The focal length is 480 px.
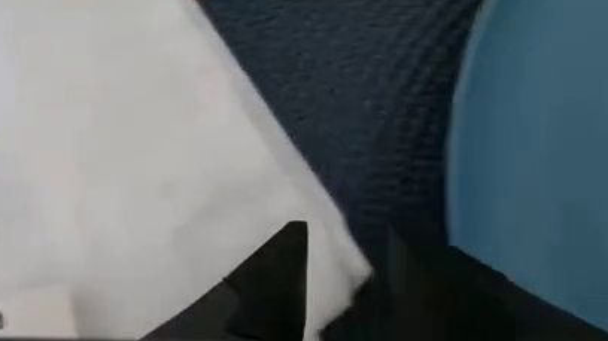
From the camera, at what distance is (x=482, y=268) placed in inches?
3.10

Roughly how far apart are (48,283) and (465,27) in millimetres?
149

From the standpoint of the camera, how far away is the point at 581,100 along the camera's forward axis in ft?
0.461

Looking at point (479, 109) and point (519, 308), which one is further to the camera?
point (479, 109)

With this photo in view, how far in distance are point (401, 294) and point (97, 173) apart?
0.103 metres

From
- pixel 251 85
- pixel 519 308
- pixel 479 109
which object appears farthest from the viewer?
pixel 251 85

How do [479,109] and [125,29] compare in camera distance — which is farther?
[125,29]

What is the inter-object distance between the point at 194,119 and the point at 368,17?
2.60 inches

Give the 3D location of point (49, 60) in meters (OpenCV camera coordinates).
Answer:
(-0.089, -0.039, 0.168)

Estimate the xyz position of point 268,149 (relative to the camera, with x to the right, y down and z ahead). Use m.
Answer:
(-0.011, -0.006, 0.149)

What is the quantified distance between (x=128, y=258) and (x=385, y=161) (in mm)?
80

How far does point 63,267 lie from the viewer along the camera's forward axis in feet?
0.463

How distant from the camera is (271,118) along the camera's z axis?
0.152m

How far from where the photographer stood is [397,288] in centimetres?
9.6

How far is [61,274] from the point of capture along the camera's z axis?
0.140 m

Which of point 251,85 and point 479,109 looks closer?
point 479,109

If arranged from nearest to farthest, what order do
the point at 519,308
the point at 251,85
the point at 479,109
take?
the point at 519,308 < the point at 479,109 < the point at 251,85

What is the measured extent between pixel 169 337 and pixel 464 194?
0.091m

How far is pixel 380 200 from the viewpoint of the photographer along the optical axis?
143mm

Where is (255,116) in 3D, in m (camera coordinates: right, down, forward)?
(-0.015, -0.017, 0.153)

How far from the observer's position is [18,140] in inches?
6.25

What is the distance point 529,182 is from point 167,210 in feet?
0.340

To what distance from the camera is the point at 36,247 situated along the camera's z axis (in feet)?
0.470
